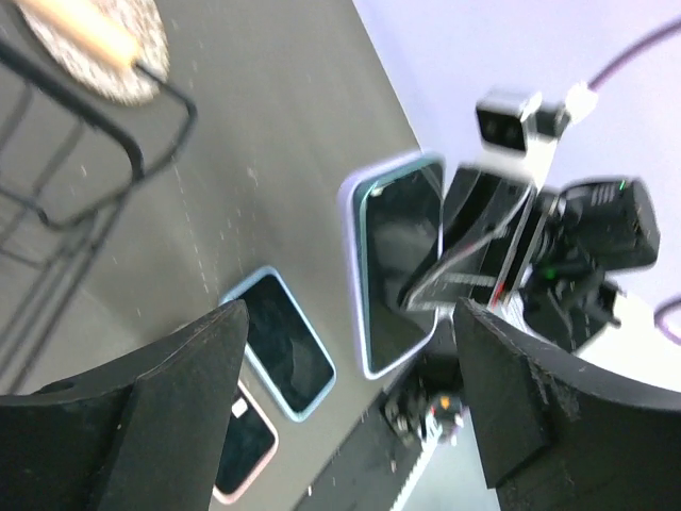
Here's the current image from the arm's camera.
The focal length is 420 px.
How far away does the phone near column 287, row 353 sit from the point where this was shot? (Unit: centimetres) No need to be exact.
Around 44 cm
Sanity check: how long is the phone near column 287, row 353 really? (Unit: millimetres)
Around 157 mm
